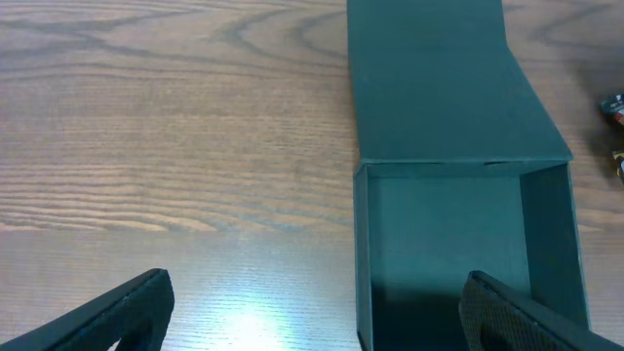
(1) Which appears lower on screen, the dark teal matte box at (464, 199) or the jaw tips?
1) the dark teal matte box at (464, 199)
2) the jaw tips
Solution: 2
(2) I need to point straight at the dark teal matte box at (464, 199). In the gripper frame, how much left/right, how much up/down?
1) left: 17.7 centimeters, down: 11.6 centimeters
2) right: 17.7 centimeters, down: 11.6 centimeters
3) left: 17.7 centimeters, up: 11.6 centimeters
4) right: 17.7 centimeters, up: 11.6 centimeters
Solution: 2
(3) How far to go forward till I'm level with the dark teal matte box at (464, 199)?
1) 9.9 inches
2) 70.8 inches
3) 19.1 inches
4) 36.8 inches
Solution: 1
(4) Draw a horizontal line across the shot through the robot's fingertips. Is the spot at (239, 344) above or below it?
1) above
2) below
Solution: 2
